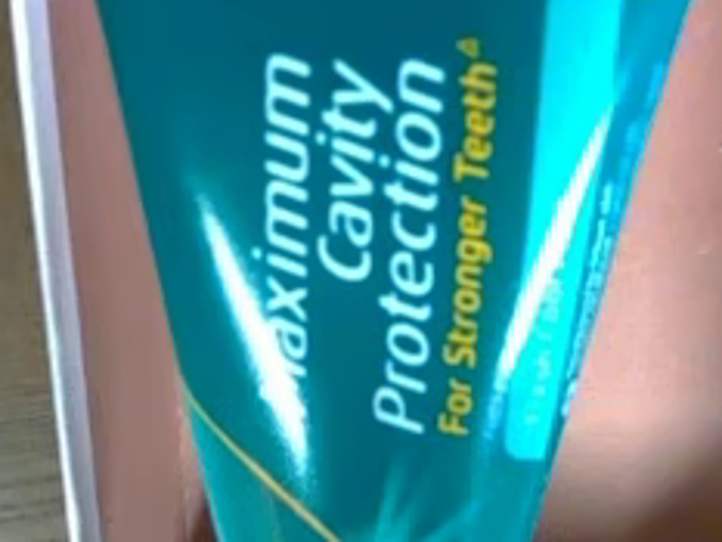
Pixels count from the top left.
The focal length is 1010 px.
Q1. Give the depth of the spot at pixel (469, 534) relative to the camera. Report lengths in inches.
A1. 2.3

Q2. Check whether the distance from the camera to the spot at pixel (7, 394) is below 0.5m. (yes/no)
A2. Yes

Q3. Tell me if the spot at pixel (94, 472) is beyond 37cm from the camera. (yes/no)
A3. No

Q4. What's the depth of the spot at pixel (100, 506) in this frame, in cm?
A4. 15.3

